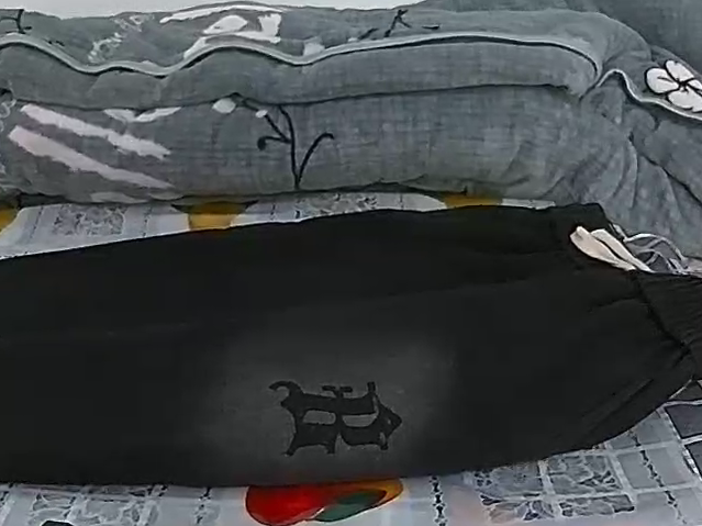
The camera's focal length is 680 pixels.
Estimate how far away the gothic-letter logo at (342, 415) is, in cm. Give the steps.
Real span ~ 5.8 cm
Edge pixels: (291, 418), (396, 413)
Span in pixels = sqrt((396 - 291)**2 + (418 - 413)**2) = 105 px
Distance = focal length * real span / span in pixels = 680 * 5.8 / 105 = 37.6 cm
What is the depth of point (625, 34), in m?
0.629
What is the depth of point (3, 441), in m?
0.355
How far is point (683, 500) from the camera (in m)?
0.326
